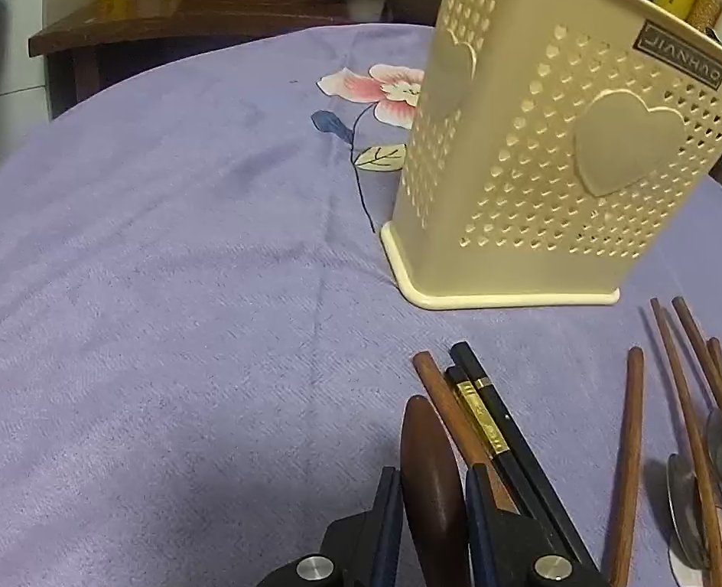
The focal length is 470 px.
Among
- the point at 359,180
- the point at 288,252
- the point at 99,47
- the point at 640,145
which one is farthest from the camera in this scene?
the point at 99,47

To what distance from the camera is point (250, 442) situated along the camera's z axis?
0.493 ft

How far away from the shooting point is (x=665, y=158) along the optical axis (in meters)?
0.16

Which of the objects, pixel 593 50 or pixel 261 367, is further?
pixel 261 367

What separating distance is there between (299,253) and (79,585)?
0.544 feet

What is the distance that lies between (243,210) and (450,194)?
4.54 inches

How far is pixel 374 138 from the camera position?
0.32 meters

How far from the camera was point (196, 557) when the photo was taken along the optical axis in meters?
0.12

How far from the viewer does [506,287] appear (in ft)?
0.70

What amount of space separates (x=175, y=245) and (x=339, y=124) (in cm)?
16.5

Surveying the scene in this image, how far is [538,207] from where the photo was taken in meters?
0.18

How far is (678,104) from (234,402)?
0.20 meters

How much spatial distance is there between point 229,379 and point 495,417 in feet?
0.33

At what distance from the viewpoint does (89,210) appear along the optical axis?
0.733ft

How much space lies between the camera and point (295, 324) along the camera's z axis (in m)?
0.19

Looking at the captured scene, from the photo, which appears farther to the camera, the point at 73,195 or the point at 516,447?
the point at 73,195

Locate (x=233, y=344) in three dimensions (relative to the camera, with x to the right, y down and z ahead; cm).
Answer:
(-5.0, 1.8, 17.8)

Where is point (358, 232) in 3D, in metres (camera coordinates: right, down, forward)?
(-0.002, -0.031, 0.238)

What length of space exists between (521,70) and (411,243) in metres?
0.10

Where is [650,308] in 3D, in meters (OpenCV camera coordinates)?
(0.173, 0.004, 0.244)

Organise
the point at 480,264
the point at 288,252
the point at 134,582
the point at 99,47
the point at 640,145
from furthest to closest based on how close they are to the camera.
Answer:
the point at 99,47, the point at 288,252, the point at 480,264, the point at 640,145, the point at 134,582

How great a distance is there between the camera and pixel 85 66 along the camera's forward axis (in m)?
0.63

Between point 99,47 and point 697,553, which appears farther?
point 99,47
